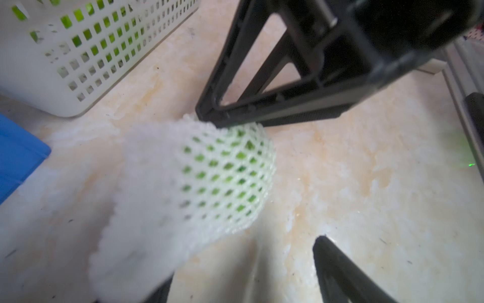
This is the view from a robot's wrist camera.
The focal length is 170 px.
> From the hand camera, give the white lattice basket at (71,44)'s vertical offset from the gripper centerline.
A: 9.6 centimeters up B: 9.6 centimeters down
A
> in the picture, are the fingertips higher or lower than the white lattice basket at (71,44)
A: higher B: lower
B
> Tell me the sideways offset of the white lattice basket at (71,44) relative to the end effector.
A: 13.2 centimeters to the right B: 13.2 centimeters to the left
B
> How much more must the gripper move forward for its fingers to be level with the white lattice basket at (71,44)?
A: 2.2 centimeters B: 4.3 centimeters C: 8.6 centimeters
C
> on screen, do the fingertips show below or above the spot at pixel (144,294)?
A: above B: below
A
